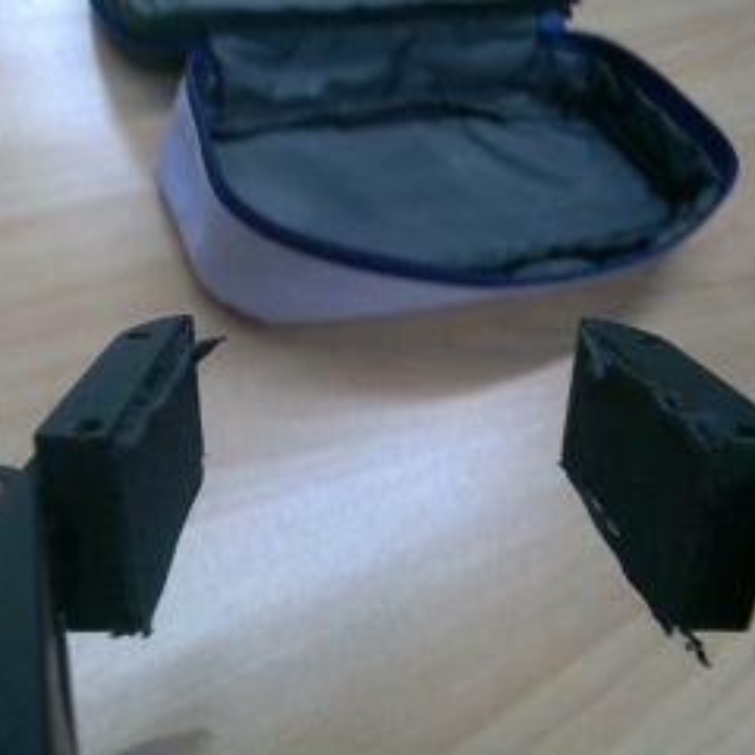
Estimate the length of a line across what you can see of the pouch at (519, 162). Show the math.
Actual size ~ 22.1 cm
Edge pixels: (158, 162), (734, 162)
Size in pixels = 734 - 158 = 576 px
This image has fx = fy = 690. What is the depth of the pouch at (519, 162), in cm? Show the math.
Distance = focal length * actual size / size in pixels = 690 * 22.1 / 576 = 26.5 cm
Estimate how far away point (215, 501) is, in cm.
19.3
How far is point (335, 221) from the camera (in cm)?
24.4
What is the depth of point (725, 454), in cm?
7.3
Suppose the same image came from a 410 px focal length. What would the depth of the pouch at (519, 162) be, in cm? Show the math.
Distance = focal length * actual size / size in pixels = 410 * 22.1 / 576 = 15.7 cm
